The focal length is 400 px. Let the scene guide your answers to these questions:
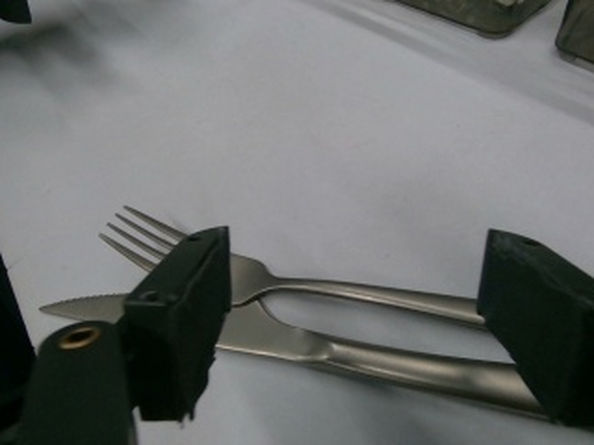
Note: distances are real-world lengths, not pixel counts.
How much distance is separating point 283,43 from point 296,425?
8.56 inches

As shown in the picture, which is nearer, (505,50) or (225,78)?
(505,50)

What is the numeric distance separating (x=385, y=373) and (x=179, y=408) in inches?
2.95

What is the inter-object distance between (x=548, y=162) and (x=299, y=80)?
13.3 centimetres

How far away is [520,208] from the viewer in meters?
0.149

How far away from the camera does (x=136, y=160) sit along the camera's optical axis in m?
0.219

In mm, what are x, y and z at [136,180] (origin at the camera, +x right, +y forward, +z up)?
(-81, 209, 21)

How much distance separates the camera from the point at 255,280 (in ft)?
0.503

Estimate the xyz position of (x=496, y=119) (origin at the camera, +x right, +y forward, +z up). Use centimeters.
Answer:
(9.0, 17.7, 4.6)

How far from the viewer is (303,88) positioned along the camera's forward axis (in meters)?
0.222

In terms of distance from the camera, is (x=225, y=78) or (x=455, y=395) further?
(x=225, y=78)

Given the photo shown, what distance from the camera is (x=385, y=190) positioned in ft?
0.553

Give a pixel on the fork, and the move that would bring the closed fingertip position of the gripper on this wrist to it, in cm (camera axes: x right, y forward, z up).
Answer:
[294,280], offset (-1.5, 3.9, -1.5)

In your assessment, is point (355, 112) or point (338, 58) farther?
point (338, 58)

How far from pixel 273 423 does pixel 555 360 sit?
0.282ft

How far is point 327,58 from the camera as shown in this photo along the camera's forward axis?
0.233 meters

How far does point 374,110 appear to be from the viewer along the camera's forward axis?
0.651ft

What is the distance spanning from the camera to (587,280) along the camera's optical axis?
0.071 metres
